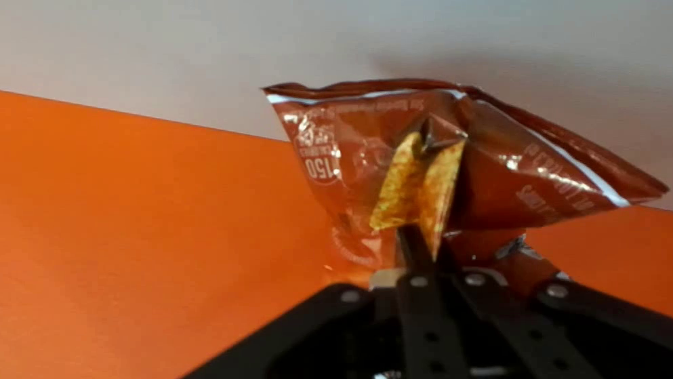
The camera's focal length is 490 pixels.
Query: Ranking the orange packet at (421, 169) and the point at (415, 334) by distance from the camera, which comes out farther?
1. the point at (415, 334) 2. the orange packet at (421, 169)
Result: 2. the orange packet at (421, 169)
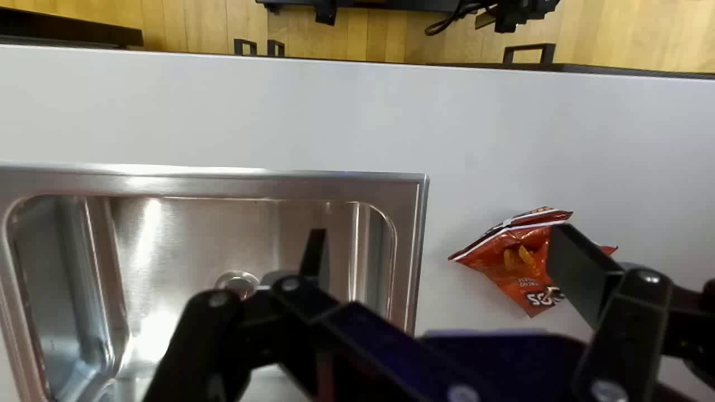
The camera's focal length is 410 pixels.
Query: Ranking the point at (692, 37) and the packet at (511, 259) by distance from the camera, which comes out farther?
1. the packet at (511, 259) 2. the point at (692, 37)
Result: 2. the point at (692, 37)
